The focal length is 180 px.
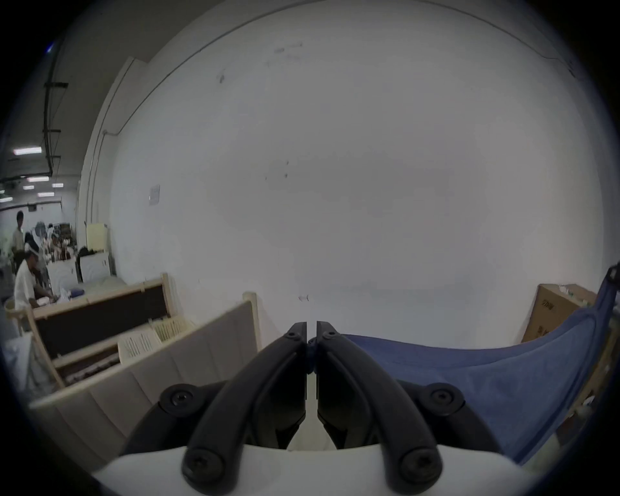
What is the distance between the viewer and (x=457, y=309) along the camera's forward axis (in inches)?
23.23

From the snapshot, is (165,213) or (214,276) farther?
(165,213)

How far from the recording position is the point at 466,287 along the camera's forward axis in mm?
571

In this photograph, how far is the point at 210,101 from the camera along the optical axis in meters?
0.888

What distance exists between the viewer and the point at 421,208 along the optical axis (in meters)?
0.611

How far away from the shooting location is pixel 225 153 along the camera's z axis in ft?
2.852

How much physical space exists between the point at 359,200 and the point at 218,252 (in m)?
0.777

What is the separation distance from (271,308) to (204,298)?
0.505 meters

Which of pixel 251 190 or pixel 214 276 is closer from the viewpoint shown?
pixel 251 190

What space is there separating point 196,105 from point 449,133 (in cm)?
163.3

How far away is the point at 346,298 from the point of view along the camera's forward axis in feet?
2.438

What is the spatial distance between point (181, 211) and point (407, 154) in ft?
4.368

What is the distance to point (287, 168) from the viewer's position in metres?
0.765

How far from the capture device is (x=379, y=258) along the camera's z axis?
68.5 cm

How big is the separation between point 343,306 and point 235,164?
2.878 feet

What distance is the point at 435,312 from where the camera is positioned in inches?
24.59

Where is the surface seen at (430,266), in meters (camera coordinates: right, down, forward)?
(0.471, 0.068, 0.622)

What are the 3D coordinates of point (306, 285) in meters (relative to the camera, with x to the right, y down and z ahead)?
(-0.016, 0.159, 0.793)

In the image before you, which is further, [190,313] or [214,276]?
[190,313]

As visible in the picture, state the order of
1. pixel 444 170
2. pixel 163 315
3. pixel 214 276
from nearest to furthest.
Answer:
pixel 444 170 → pixel 214 276 → pixel 163 315

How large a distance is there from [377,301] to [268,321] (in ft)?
1.787

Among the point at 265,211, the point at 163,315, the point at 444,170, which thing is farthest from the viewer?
the point at 163,315

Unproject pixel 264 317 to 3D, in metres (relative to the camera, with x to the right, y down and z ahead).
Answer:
(-0.235, 0.355, 0.886)
